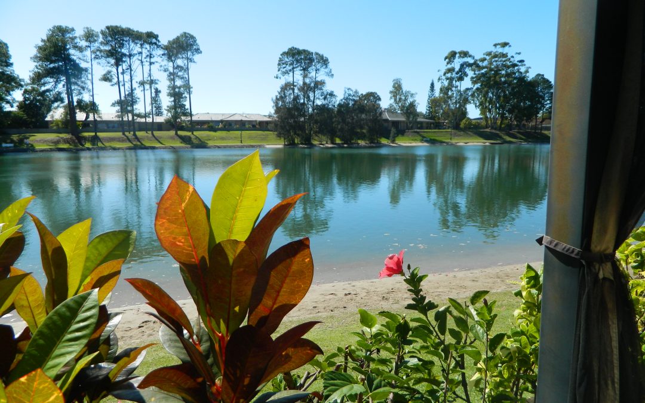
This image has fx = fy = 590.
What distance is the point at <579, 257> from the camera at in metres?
2.17 metres
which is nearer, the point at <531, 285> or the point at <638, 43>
the point at <638, 43>
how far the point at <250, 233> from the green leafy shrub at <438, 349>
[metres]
0.96 metres
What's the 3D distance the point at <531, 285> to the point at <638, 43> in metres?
1.05 metres
